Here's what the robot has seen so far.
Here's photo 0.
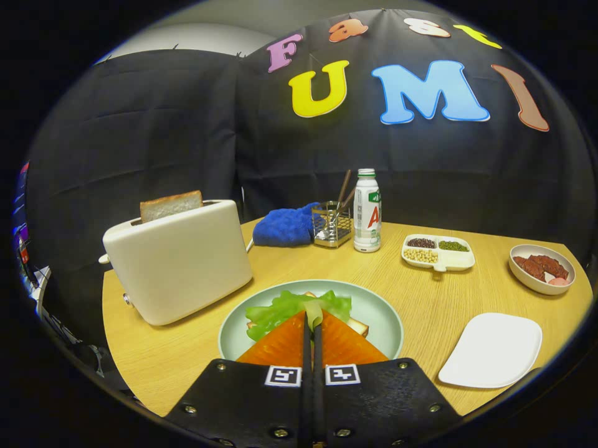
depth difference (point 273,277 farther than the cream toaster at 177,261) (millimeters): 143
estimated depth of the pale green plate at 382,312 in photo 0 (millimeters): 228
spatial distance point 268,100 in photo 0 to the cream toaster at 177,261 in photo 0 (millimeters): 951
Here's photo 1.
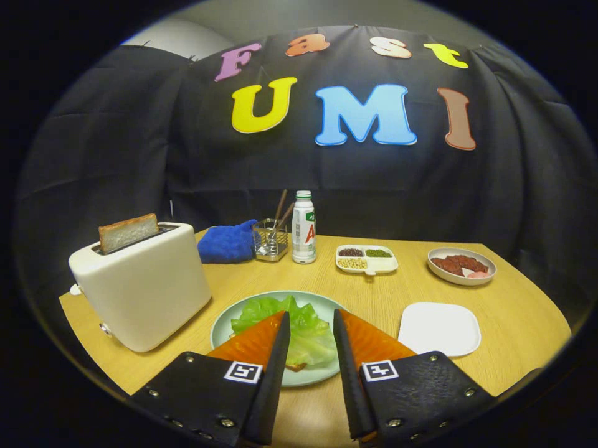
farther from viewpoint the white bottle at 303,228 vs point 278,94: point 278,94
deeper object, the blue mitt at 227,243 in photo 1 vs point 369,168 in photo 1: point 369,168 in photo 1
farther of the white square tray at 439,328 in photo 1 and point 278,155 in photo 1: point 278,155 in photo 1
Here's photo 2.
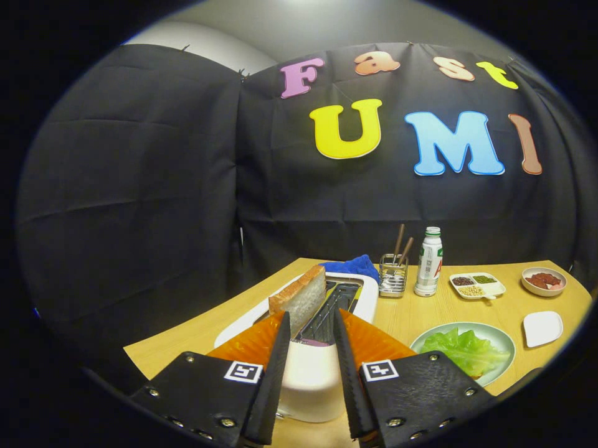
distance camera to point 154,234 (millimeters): 677
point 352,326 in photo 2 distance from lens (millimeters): 111
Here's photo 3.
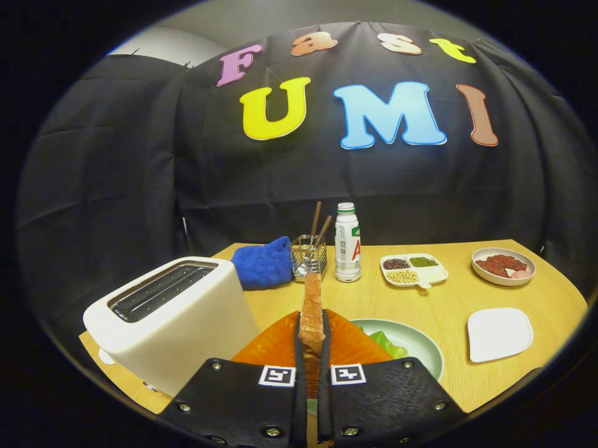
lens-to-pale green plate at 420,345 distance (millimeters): 209
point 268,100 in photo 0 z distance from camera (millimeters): 822
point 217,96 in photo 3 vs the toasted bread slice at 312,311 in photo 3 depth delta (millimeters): 605
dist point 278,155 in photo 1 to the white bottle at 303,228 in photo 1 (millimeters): 396
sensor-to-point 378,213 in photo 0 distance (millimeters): 419
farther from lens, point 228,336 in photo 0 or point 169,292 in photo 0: point 169,292 in photo 0
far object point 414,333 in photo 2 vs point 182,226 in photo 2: point 182,226 in photo 2
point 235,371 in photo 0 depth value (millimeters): 59
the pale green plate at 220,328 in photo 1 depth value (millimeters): 249
